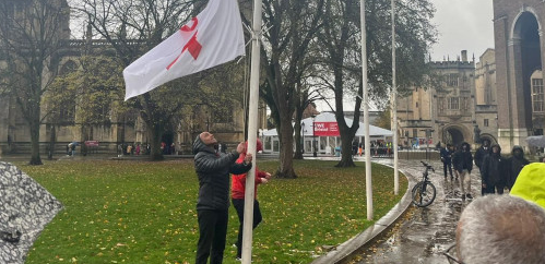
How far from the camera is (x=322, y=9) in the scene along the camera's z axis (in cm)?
2087

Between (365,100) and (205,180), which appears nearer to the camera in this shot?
(205,180)

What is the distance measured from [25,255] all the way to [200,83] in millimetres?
23356

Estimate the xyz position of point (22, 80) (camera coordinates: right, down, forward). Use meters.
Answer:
(-20.30, -4.21, 34.26)

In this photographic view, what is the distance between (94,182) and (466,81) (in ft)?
255

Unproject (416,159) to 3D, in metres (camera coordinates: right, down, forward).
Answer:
(14.25, 2.73, 43.82)

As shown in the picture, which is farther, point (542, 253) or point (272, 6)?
point (272, 6)

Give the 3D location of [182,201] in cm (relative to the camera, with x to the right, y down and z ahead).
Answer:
(-266, 205, 1284)

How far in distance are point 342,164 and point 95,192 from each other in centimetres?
1742

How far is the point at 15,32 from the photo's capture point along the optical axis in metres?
32.4

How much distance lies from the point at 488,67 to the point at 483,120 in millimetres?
9908

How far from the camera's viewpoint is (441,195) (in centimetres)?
1618

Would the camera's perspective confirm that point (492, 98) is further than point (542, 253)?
Yes

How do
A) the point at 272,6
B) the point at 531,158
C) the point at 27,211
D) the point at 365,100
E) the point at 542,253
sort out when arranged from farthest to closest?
the point at 531,158 > the point at 272,6 > the point at 365,100 > the point at 27,211 > the point at 542,253

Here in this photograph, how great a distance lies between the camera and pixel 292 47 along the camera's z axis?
19926 mm

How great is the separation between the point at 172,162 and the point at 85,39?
11.8 meters

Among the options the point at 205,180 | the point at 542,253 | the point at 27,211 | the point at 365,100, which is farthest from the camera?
the point at 365,100

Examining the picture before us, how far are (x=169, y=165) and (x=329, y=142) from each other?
40.2 m

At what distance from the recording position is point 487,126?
73.7 meters

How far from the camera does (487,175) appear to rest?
39.8 ft

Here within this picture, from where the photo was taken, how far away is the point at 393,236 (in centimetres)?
931

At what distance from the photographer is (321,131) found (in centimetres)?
4526

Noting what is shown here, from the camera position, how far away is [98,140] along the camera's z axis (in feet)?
172
